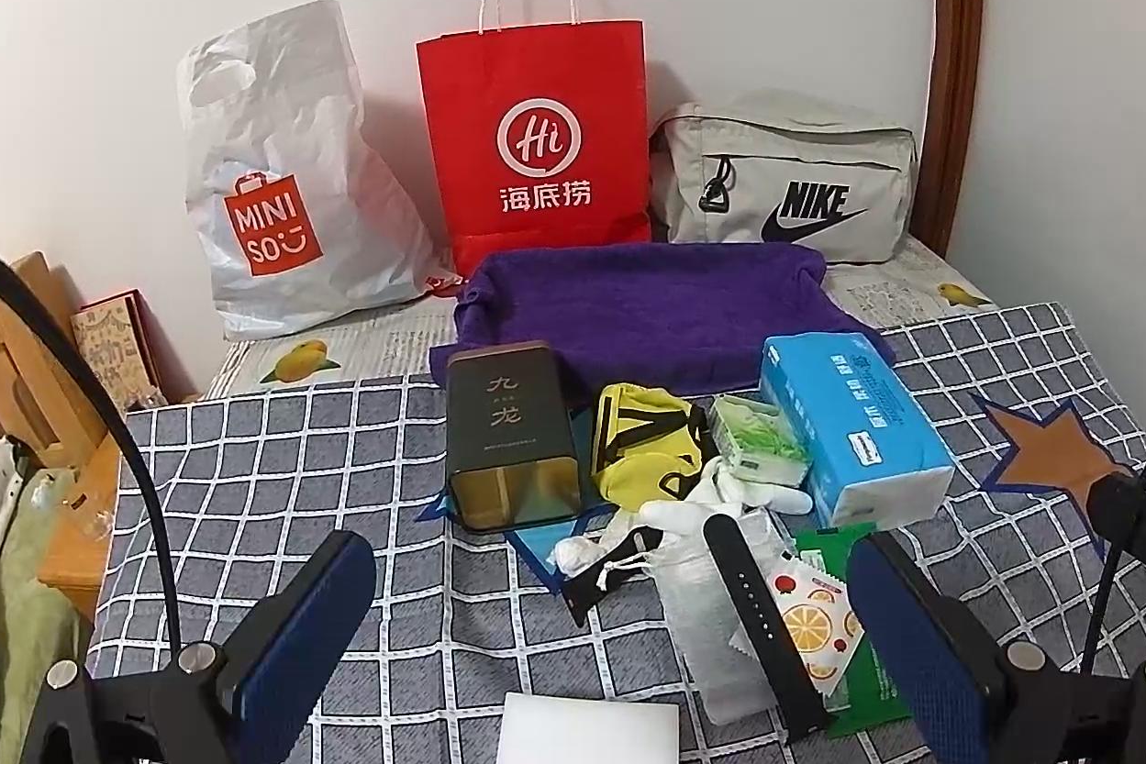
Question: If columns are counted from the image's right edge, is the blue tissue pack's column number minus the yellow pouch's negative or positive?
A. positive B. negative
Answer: B

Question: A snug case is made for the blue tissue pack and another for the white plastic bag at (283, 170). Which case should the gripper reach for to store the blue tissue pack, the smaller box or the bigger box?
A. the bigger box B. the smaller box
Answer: B

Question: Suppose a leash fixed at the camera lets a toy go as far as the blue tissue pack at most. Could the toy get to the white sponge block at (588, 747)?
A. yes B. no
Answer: A

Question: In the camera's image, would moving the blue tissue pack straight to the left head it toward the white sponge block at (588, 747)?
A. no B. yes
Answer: B

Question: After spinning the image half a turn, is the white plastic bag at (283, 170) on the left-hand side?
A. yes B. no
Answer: B

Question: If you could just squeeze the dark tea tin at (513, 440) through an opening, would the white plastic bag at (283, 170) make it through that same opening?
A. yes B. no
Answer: B

